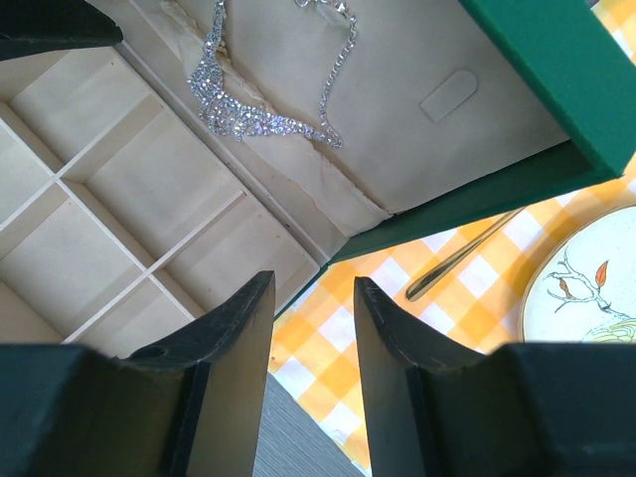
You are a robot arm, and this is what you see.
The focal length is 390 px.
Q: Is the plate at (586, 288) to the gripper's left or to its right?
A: right
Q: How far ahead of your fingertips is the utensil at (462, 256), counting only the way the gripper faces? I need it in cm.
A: 10.2 centimeters
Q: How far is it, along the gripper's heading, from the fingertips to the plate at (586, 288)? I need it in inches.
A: 3.4 inches
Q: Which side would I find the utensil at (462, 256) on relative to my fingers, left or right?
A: right
